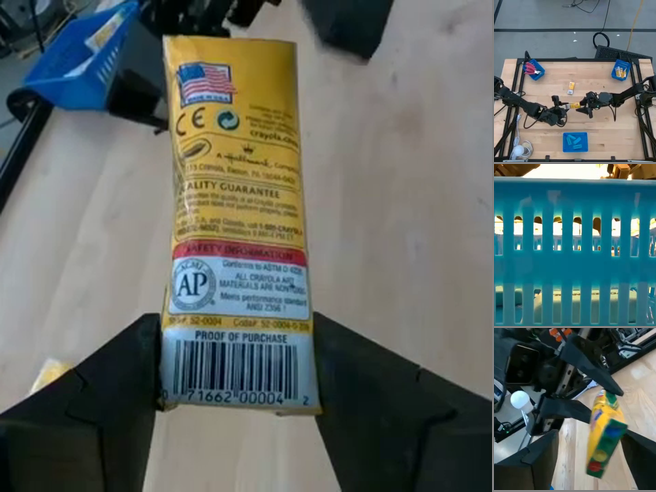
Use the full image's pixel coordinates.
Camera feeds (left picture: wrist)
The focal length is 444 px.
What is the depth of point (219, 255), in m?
0.085
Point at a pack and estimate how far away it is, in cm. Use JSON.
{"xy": [239, 205], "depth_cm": 8.9}
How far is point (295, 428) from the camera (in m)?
0.199
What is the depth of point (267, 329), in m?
0.082
